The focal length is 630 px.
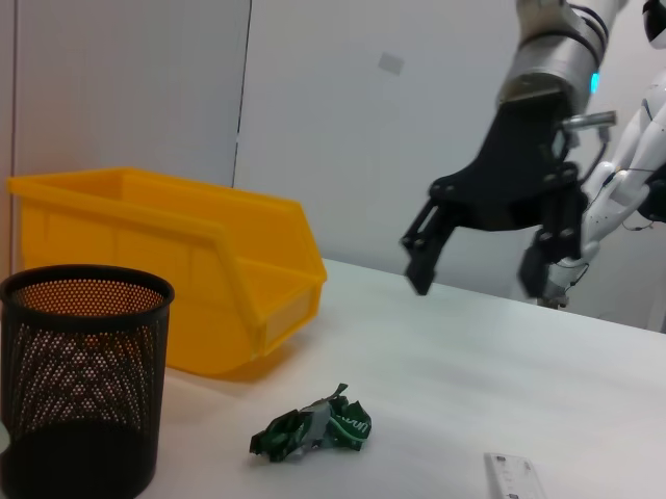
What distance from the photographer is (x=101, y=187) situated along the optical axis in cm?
56.4

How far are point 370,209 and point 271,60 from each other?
23.4 centimetres

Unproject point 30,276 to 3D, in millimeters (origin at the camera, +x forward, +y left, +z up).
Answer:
(334, 154, -12)

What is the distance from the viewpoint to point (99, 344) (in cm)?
29.3

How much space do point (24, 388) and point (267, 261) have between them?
285mm

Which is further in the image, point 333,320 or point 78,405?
point 333,320

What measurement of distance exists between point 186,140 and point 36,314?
1.603 feet

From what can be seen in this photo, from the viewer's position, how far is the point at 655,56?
6.745ft

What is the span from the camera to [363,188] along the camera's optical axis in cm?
83.5

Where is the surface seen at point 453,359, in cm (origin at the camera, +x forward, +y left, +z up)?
(56.7, -11.3, -9.6)

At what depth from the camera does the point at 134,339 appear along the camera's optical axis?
30.2 centimetres

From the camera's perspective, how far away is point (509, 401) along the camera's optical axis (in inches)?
19.69

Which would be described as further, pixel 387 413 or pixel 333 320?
pixel 333 320

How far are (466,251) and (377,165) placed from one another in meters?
0.160

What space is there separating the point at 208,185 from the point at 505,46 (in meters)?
0.409

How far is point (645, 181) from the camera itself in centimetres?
166.3

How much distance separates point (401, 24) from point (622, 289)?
1798 millimetres

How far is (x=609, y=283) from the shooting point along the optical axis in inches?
89.07

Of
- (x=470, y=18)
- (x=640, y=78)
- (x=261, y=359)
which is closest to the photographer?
(x=261, y=359)

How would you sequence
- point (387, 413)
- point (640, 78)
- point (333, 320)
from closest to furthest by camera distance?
point (387, 413) < point (333, 320) < point (640, 78)

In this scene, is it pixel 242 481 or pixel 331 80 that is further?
pixel 331 80

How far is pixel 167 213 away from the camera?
1.445ft

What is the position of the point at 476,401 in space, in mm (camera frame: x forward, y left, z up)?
(493, -116, -116)
